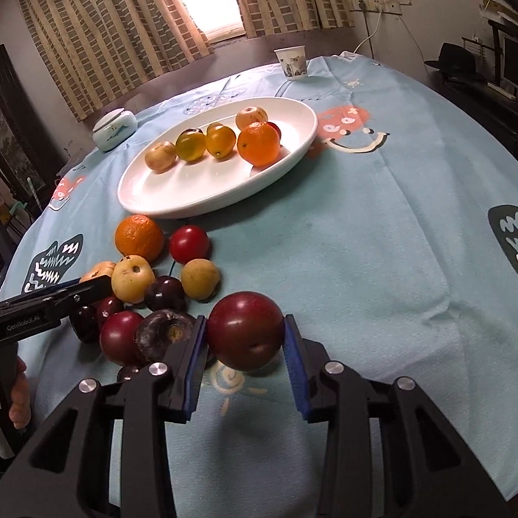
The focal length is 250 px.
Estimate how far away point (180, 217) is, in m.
0.209
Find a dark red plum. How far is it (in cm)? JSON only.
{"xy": [245, 336], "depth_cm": 10.5}
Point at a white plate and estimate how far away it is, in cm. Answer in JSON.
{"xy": [155, 195], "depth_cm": 27.4}
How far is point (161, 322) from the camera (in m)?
0.137
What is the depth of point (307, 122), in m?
0.238
